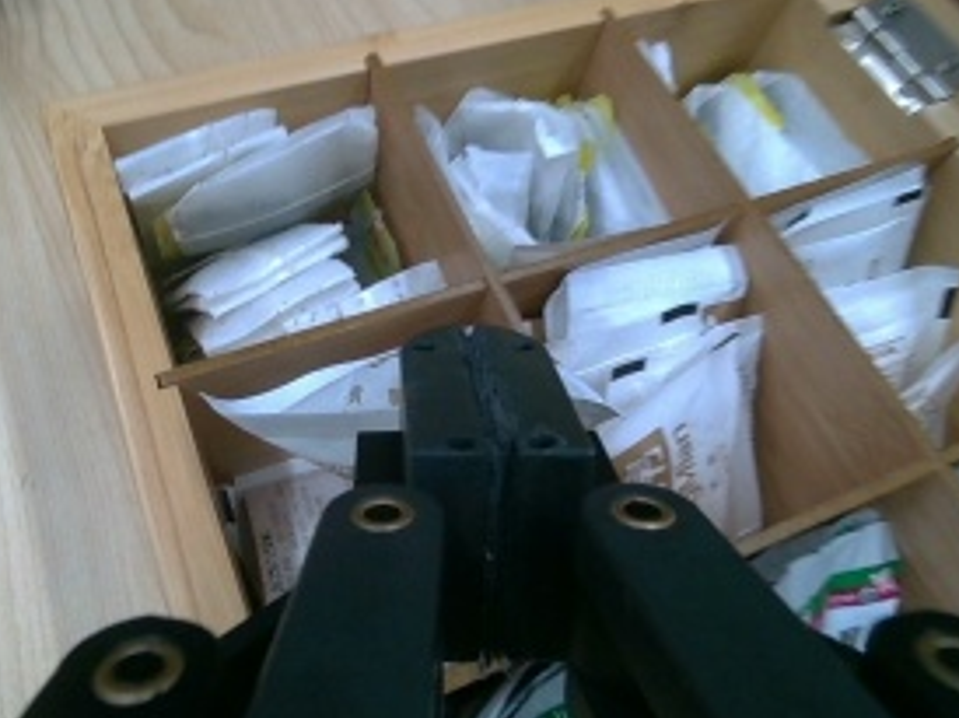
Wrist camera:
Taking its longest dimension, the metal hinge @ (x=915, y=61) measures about 3.7 centimeters.
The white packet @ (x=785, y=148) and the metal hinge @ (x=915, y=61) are 4.0 centimeters apart.
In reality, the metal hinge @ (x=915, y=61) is 2.0 centimeters wide.
